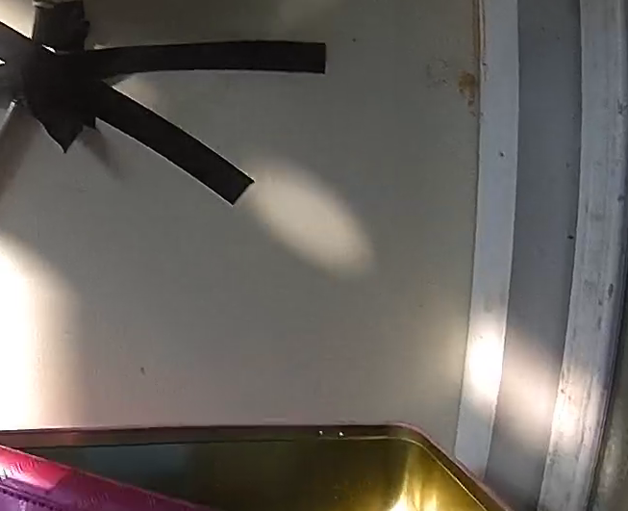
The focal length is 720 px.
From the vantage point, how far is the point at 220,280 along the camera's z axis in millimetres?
405

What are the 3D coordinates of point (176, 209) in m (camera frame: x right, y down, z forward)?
(-0.075, -0.027, 0.393)

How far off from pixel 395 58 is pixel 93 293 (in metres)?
0.226

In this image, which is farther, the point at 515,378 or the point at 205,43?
the point at 515,378

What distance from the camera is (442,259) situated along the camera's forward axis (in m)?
0.447

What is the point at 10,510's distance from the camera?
146 millimetres

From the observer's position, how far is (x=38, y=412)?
379mm

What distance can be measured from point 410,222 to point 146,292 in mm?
164

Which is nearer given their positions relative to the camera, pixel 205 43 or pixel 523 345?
pixel 205 43

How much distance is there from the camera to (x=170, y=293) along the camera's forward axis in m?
0.396

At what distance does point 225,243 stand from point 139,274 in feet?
0.168

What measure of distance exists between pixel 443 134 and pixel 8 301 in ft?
0.906

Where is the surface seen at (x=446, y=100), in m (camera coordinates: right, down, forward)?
(0.084, -0.099, 0.436)

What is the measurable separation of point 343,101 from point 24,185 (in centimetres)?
18.6

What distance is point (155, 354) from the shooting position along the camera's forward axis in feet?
1.304

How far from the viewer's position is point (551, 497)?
1.386 feet

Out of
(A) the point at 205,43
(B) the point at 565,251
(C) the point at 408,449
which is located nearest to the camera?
(C) the point at 408,449

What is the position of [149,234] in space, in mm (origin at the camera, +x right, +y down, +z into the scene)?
(-90, -13, 389)

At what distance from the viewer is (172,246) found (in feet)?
1.293

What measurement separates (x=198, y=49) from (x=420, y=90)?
0.135 meters

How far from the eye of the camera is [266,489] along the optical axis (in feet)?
1.161

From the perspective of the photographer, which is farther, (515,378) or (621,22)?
(515,378)

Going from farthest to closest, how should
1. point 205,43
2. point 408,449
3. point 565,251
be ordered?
point 565,251 > point 205,43 > point 408,449
